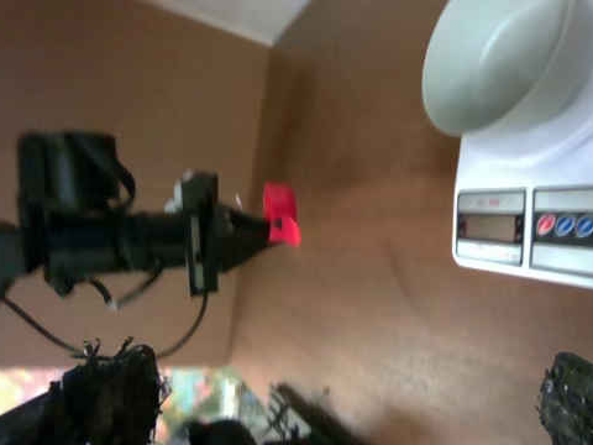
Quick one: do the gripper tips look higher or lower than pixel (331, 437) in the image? The gripper tips are higher in the image.
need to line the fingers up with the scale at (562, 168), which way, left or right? Right.
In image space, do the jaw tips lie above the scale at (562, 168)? No.
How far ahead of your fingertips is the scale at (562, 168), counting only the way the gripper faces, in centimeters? Something like 18.4 cm.
